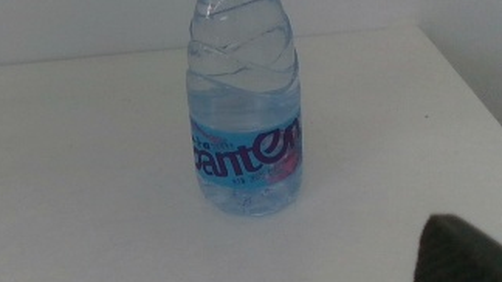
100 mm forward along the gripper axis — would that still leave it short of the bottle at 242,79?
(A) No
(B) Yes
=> B
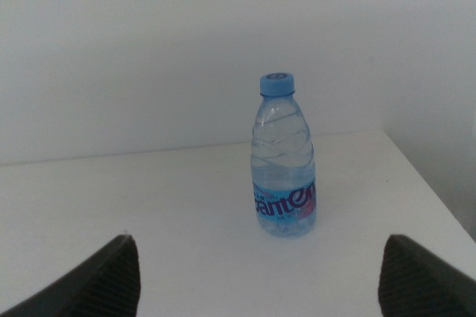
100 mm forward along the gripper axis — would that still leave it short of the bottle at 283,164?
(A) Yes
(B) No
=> A
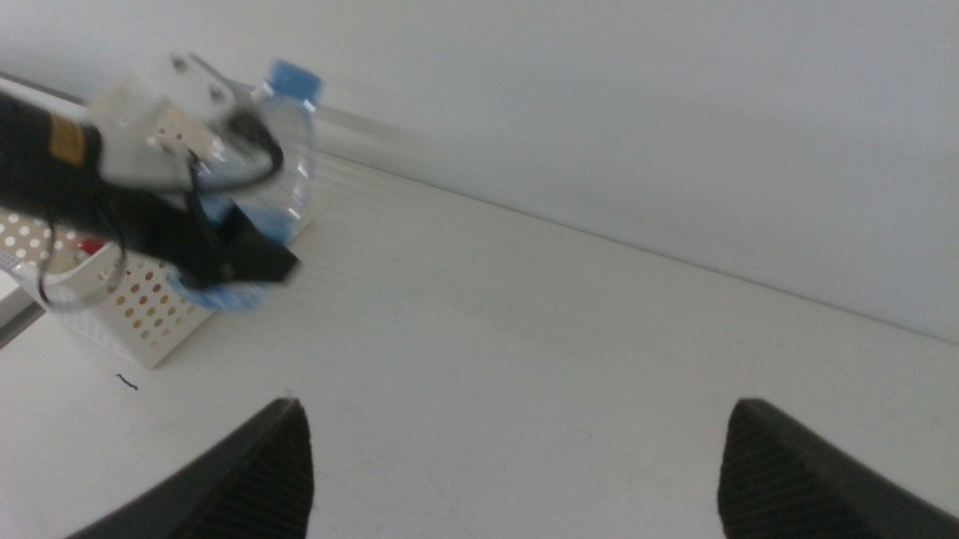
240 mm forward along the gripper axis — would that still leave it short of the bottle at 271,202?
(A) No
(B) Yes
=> B
